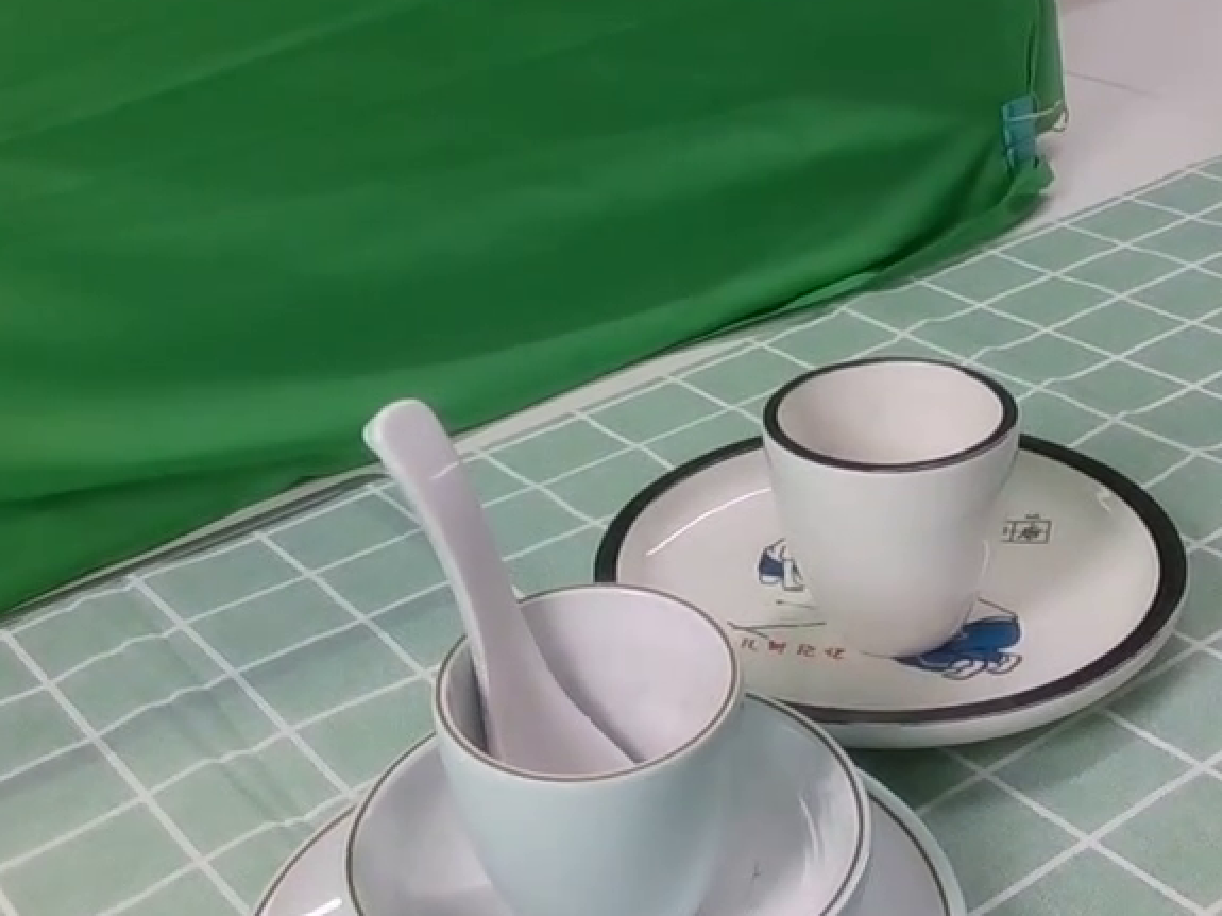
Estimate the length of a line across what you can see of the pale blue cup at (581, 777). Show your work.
True size: about 6.4 cm
Edge pixels: (447, 777), (727, 777)
Size in the image = 727 - 447 = 280 px
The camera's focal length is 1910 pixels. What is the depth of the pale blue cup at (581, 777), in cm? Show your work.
Depth = focal length * true size / size in the image = 1910 * 6.4 / 280 = 43.7 cm
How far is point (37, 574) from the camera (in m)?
0.676
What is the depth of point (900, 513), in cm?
56.0
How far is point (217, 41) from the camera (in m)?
0.677
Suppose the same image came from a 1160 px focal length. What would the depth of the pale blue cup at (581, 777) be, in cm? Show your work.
Depth = focal length * true size / size in the image = 1160 * 6.4 / 280 = 26.5 cm
